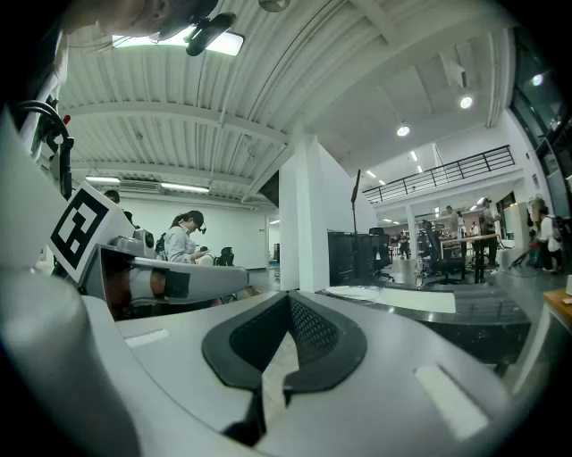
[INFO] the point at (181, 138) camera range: 1.68 m
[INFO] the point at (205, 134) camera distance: 1.73 m
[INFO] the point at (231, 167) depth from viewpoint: 2.73 m
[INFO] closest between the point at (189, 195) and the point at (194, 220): The point at (194, 220)
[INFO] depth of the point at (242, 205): 4.20 m
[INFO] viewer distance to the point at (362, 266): 2.08 m
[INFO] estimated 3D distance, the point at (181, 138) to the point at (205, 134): 0.45 m
